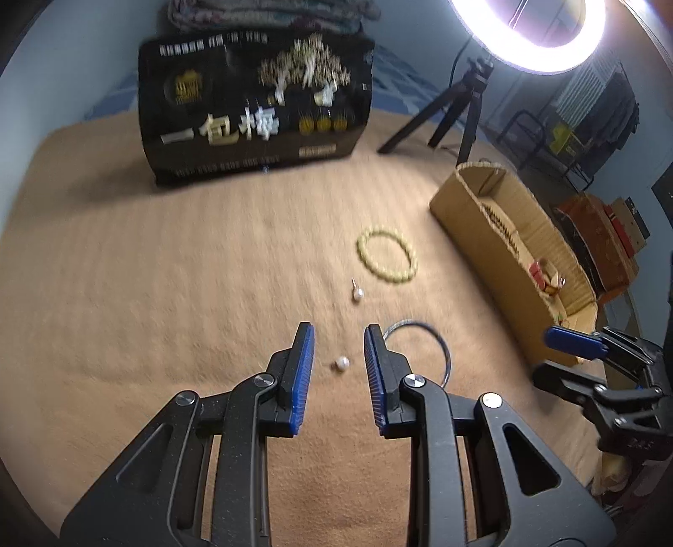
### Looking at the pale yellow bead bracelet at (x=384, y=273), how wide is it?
6.3 cm

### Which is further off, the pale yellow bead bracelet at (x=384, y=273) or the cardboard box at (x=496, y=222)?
the cardboard box

